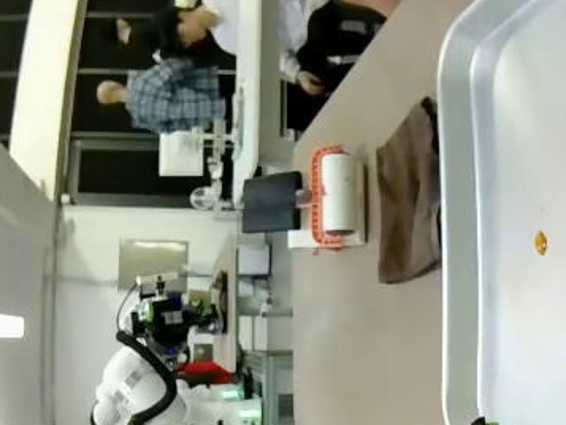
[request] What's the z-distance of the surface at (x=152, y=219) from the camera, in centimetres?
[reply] Approximately 613 centimetres.
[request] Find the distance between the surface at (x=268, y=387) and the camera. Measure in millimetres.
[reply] Approximately 2413 millimetres.
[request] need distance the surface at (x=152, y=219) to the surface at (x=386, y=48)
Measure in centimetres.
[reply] Approximately 563 centimetres.
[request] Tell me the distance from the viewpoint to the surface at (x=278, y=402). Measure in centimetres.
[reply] Approximately 241 centimetres.
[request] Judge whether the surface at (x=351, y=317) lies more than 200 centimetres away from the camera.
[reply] No.
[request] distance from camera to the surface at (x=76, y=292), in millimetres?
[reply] Approximately 5863 millimetres.
